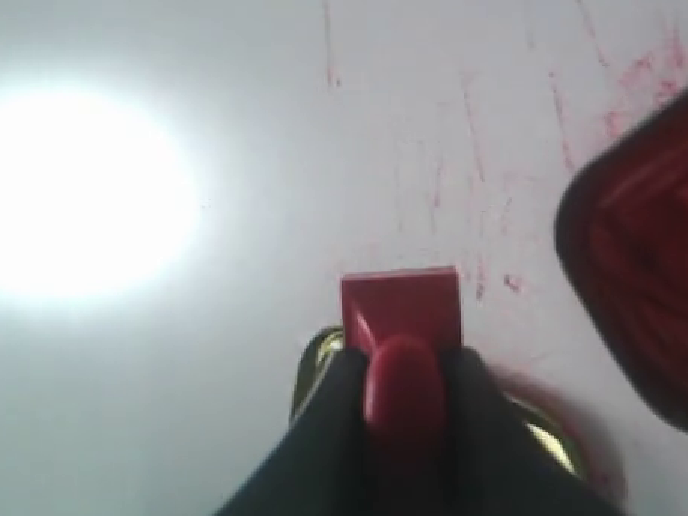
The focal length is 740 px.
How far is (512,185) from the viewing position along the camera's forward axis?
247 mm

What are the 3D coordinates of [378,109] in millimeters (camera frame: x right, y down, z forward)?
(13, -58, 285)

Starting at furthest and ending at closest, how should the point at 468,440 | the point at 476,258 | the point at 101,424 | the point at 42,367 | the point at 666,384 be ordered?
the point at 42,367
the point at 101,424
the point at 476,258
the point at 666,384
the point at 468,440

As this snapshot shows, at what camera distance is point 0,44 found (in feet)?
1.612

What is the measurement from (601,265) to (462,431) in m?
0.137

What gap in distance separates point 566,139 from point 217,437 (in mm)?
214

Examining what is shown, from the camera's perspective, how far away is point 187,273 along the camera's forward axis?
1.204 ft

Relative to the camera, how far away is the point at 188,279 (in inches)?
14.42

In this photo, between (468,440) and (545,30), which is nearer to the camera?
(468,440)

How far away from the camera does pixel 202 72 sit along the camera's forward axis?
1.165ft

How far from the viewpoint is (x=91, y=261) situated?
424 mm

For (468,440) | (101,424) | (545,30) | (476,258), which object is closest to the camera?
(468,440)

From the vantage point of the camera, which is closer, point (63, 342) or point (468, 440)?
point (468, 440)

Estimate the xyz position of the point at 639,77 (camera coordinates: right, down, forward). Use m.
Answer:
(0.089, -0.054, 0.218)

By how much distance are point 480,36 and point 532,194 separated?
5.9 cm

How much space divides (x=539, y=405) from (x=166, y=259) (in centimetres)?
21.0

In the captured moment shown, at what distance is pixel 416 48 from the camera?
0.893 ft

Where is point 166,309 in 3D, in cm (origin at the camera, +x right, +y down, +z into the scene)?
(-8.8, 2.5, 37.9)

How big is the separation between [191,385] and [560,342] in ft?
0.641

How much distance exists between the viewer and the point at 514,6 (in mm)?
245

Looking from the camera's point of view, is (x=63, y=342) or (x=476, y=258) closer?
(x=476, y=258)

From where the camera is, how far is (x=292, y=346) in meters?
0.319

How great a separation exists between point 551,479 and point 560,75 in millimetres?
182
